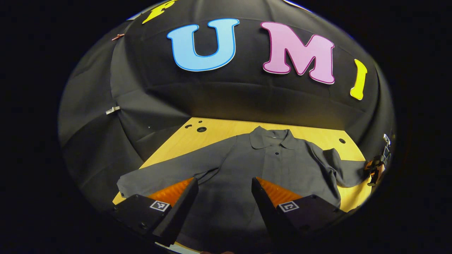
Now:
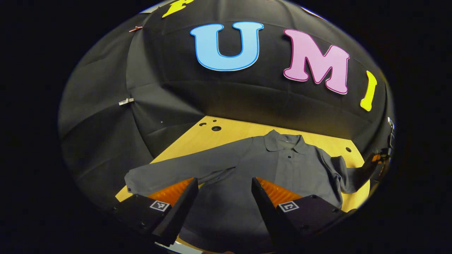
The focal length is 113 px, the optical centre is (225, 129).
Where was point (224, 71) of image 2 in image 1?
[202, 71]
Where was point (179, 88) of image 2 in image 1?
[162, 92]
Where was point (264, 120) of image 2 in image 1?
[249, 117]
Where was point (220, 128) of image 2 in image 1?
[205, 129]
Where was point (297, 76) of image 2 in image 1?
[278, 69]
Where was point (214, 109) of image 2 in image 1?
[199, 110]
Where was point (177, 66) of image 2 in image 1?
[158, 71]
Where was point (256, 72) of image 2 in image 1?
[235, 69]
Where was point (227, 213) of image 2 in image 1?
[214, 214]
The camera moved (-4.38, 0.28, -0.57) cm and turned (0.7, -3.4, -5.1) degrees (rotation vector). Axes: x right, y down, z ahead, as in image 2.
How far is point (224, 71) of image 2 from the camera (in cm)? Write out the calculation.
In image 1: (202, 71)
Lens distortion: too large to triangulate
Depth ≈ 45.9 cm
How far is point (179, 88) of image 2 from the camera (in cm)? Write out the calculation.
In image 1: (162, 92)
Lens distortion: too large to triangulate
Depth ≈ 61.1 cm
